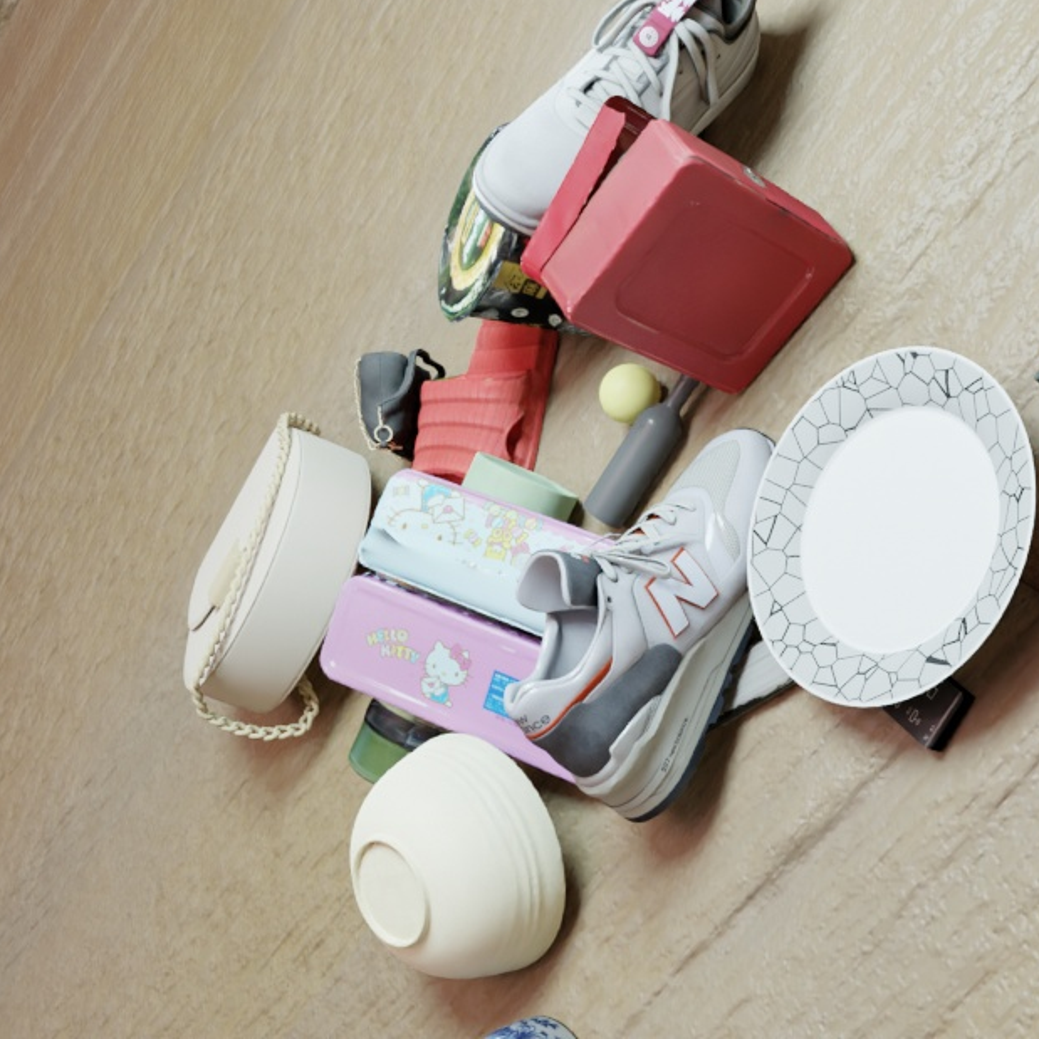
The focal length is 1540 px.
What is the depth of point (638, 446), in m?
0.98
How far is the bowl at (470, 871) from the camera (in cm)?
93.3
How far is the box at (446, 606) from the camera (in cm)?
97.5
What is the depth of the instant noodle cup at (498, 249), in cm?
105.6
